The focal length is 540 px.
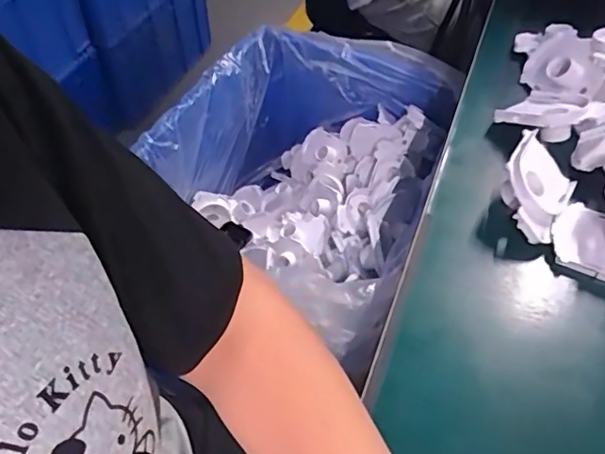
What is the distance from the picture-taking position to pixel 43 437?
0.23 metres

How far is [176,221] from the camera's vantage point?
30.1cm

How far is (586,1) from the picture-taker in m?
0.69

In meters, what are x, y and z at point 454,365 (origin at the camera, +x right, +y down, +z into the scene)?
(0.114, 0.104, 0.407)

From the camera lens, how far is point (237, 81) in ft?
2.84

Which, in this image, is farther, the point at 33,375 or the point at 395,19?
the point at 395,19

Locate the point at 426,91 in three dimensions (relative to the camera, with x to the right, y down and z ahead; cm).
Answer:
(19.0, -20.7, 83.3)

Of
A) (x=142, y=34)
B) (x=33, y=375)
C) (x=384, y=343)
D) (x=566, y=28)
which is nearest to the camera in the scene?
(x=33, y=375)

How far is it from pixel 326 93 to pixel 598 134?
1.582 ft

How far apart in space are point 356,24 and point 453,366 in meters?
0.97

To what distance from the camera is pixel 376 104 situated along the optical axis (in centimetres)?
88.5

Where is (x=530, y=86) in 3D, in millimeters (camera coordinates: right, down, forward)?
(246, -152, 586)

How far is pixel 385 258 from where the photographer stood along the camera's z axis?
0.67 meters

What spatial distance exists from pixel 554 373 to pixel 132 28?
4.553ft

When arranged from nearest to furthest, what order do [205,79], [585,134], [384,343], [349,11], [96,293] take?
1. [96,293]
2. [384,343]
3. [585,134]
4. [205,79]
5. [349,11]

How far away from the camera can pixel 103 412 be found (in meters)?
0.25

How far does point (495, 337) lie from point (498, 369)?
2.5 cm

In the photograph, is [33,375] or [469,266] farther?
[469,266]

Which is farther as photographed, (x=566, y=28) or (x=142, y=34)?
(x=142, y=34)

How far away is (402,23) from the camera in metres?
1.10

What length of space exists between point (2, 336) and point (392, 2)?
1055 millimetres

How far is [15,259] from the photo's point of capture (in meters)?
0.22

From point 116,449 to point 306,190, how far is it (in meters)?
0.69
